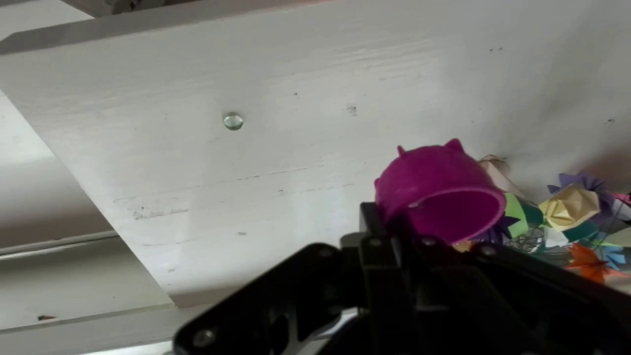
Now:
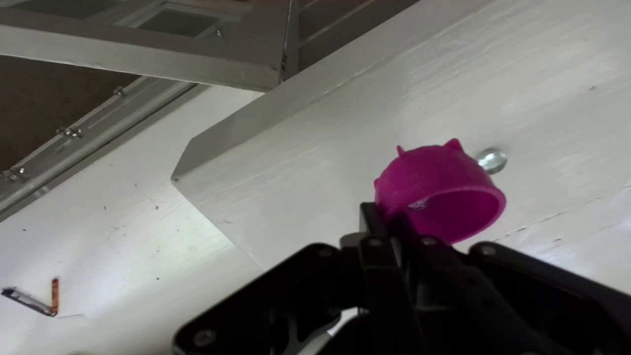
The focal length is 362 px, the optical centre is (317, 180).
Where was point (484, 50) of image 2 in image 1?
[226, 47]
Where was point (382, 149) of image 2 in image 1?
[158, 89]
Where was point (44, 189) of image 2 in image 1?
out of view
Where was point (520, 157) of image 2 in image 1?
[253, 125]
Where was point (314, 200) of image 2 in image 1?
[105, 111]
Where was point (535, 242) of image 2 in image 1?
[267, 188]
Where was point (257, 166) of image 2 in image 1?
[59, 71]
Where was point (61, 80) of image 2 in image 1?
out of view
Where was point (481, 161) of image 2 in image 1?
[227, 120]
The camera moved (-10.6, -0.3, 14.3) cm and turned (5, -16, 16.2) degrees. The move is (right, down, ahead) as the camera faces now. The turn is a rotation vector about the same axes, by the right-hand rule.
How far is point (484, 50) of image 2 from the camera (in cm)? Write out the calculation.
Match in image 1: (226, 47)
Lens distortion: small
With the camera's turn undone = (226, 47) rotated by (-5, 16, -16.2) degrees = (302, 101)
Parallax in x = 302 − 484 = -182 px
Pixels from centre = 302 − 317 = -15 px
Depth = (focal length × move right − pixels from centre × move ahead) ÷ parallax = (362 × (-10.6) − (-15) × 14.3) ÷ (-182) = (-3837.2 − (-214.5)) ÷ (-182) = -3622.7 ÷ (-182) = 19.9 cm
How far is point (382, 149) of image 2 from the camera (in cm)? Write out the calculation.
Match in image 1: (158, 89)
Lens distortion: small
With the camera's turn undone = (158, 89) rotated by (-5, 16, -16.2) degrees = (256, 158)
Parallax in x = 256 − 382 = -126 px
Pixels from centre = 256 − 317 = -61 px
Depth = (focal length × move right − pixels from centre × move ahead) ÷ parallax = (362 × (-10.6) − (-61) × 14.3) ÷ (-126) = (-3837.2 − (-872.3)) ÷ (-126) = -2964.9 ÷ (-126) = 23.5 cm
